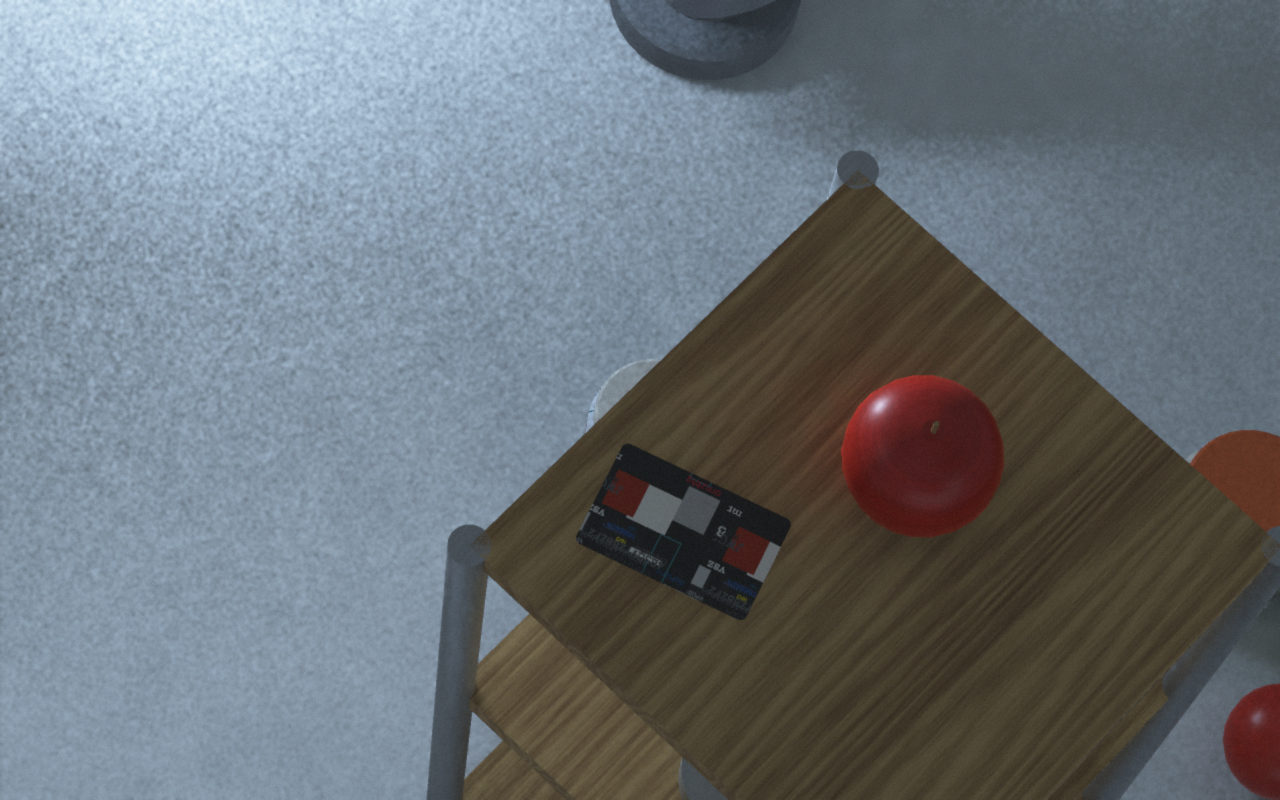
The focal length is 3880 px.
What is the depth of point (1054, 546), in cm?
178.4
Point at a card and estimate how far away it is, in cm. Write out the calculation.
Position in the image: (683, 531)
Opposite edges: (599, 491), (767, 571)
Apparent span = √((767 − 599)² + (571 − 491)²) = 186 px
Actual span ≈ 8.5 cm
Distance = focal length × actual span ÷ apparent span = 3880 × 8.5 ÷ 186 = 177.3 cm
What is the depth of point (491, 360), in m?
2.309
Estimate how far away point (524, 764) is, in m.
2.208
